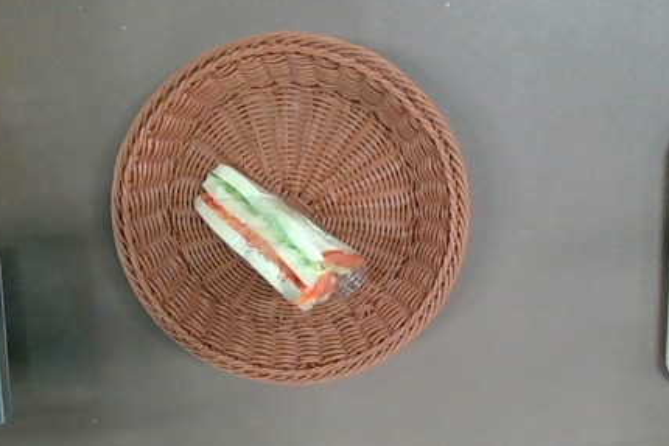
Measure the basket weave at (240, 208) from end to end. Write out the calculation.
True size ≈ 28.9 cm
Edge pixels: (112, 208), (467, 208)
Size in the image = 467 − 112 = 355 px
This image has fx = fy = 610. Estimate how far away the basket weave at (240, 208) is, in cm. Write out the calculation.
Distance from the camera = focal length × true size ÷ size in the image = 610 × 28.9 ÷ 355 = 49.7 cm
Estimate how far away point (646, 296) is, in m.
0.580
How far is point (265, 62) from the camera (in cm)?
46.7
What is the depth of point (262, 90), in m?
0.503
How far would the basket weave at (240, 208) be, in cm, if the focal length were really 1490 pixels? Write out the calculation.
Distance from the camera = focal length × true size ÷ size in the image = 1490 × 28.9 ÷ 355 = 121.3 cm
